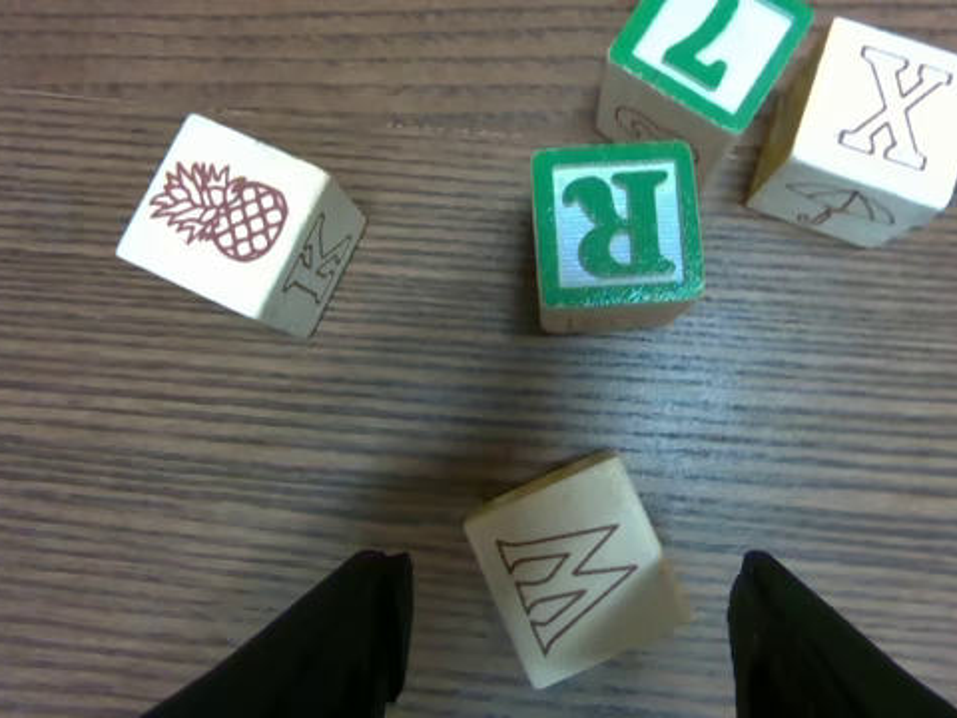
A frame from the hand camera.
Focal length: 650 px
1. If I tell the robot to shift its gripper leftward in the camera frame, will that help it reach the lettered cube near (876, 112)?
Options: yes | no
no
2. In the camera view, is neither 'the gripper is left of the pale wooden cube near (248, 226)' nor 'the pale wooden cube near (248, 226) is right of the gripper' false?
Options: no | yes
no
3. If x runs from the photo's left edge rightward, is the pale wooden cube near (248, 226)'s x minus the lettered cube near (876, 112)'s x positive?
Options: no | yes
no
